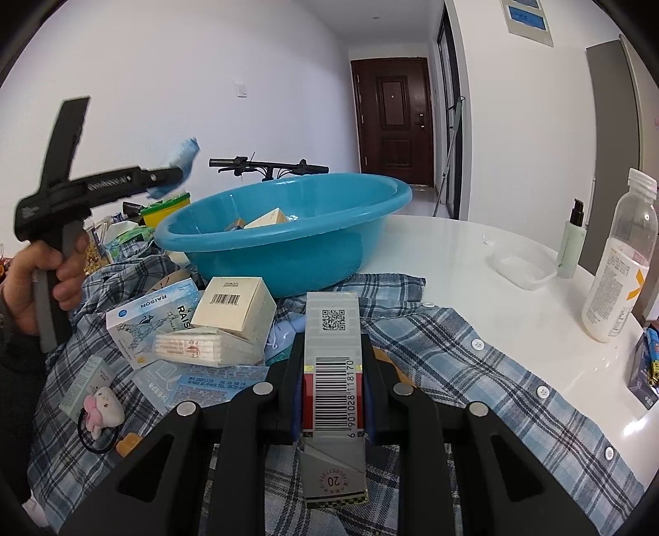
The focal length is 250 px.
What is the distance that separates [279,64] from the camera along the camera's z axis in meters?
1.382

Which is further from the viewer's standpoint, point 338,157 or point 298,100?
point 338,157

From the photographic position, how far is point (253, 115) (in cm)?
128.7

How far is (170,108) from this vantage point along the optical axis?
29.20 inches

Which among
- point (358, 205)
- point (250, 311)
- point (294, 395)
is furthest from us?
point (358, 205)

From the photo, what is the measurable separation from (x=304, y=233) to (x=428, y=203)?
3.364 m

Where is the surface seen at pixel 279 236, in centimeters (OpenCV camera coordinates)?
(-3.6, -2.9, 18.0)

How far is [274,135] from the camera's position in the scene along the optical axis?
60.70 inches

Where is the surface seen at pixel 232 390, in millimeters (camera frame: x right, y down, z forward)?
(-57, 68, 132)

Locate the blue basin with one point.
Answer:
(288,247)

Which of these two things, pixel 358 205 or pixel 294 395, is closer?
pixel 294 395

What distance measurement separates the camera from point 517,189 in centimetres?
110.9

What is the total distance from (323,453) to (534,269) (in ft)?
1.233

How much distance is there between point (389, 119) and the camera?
3319mm

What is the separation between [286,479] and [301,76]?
98.32 inches

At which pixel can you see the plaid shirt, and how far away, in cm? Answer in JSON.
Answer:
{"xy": [453, 351], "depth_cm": 19.1}

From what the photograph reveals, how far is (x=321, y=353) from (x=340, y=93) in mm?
3559

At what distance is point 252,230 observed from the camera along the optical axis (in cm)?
18.5

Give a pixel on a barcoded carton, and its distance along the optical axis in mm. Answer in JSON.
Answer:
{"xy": [333, 351], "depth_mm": 93}

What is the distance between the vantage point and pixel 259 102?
1307 millimetres
